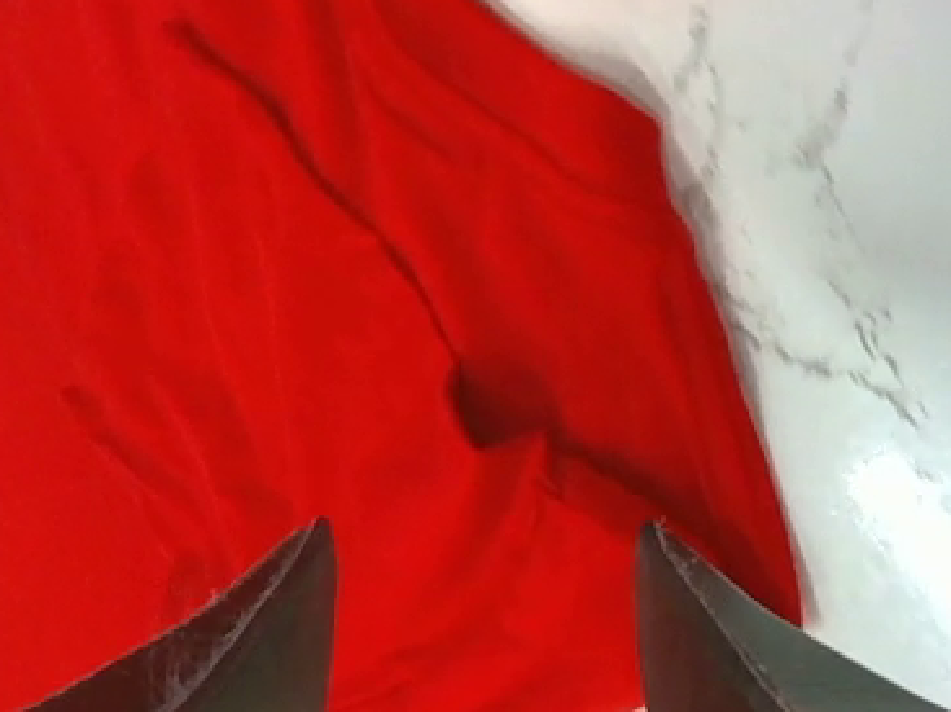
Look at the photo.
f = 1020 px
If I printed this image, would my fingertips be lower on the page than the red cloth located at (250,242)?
Yes.

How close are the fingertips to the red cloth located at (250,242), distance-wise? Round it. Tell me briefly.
The fingertips are 0.19 metres from the red cloth.

